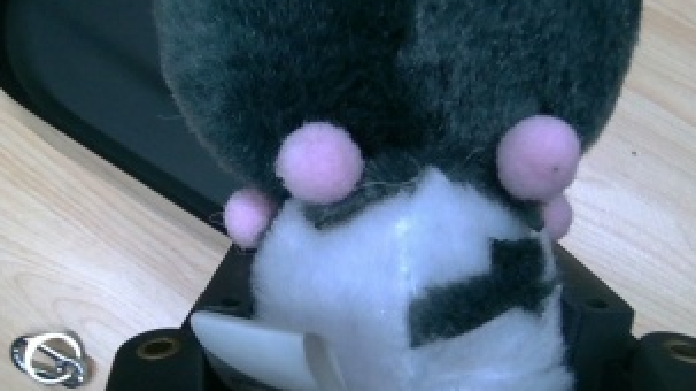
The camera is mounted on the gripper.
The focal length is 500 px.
From the image, the width of the metal clasp is estimated at 28 millimeters.
In this image, the depth of the metal clasp is roughly 297 millimeters.
The z-distance from the camera to the white tag is 67 millimeters.
